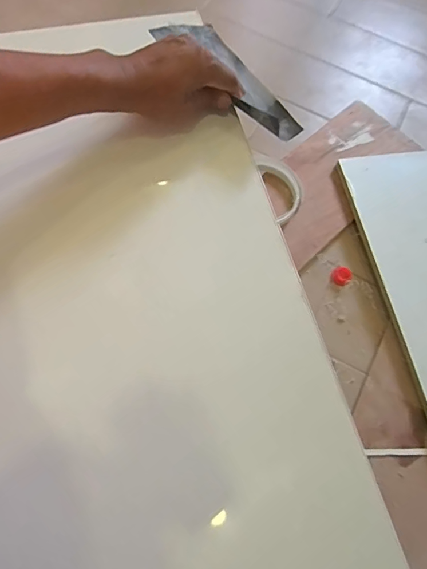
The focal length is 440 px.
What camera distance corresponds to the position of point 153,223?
43.4cm

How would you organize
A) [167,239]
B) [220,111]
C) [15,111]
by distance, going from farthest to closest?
[220,111] → [167,239] → [15,111]

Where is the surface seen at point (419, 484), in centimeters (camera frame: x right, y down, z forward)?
(37.3, 36.3, 79.0)

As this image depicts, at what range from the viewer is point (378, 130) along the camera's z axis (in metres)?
1.143

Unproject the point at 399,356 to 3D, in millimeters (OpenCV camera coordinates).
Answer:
(388, 149, 907)

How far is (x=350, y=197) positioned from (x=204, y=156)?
672mm

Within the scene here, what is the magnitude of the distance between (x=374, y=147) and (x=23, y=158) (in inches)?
36.61

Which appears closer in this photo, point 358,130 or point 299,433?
point 299,433

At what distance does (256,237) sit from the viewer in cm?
43.1

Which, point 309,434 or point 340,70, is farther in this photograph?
point 340,70

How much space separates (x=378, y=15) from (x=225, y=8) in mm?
482

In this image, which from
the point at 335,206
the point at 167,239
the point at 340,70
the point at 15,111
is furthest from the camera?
the point at 340,70

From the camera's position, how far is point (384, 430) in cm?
82.4

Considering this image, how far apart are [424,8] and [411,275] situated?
0.945 m

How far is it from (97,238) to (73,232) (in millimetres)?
25

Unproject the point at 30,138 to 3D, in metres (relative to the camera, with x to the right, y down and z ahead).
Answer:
(-0.194, -0.154, 0.461)

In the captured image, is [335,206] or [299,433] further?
[335,206]

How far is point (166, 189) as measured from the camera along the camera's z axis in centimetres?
44.9

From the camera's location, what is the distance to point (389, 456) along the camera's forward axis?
2.686ft

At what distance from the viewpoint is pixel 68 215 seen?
439 millimetres

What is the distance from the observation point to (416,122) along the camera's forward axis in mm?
1221

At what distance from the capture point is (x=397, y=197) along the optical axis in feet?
3.371

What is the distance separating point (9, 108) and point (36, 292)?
160 millimetres
